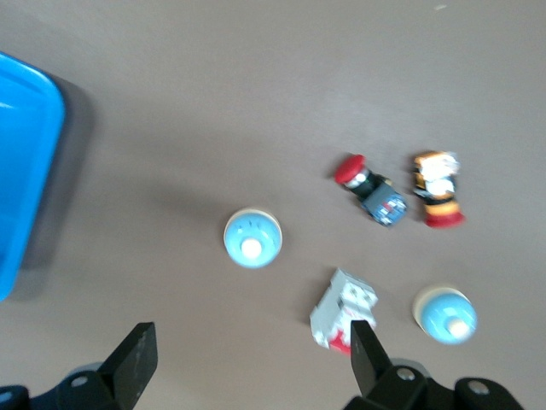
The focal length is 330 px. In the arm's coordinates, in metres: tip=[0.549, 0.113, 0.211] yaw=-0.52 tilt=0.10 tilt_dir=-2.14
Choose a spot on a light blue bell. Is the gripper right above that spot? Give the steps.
Light blue bell: pixel (252, 238)
Going straight down, the gripper lands at: (263, 229)
Offset right in the image ≈ -0.010 m
Offset up in the image ≈ -0.008 m
Image right, in the arm's axes = (cos(yaw), sin(yaw)) = (cos(-0.52), sin(-0.52)) = (0.868, -0.497)
Image up, in the arm's axes = (-sin(yaw), cos(yaw)) = (0.497, 0.868)
Move = offset right · image right + offset up · image up = -0.010 · (0.868, -0.497) + (-0.008) · (0.497, 0.868) = (-0.013, -0.002) m
Goal = tip + move = (0.549, 0.113) + (-0.013, -0.002) = (0.536, 0.111) m
Distance to move = √((-0.013)² + (-0.002)²) = 0.013 m
Lined up (within 0.02 m)? 0.013 < 0.02, so yes
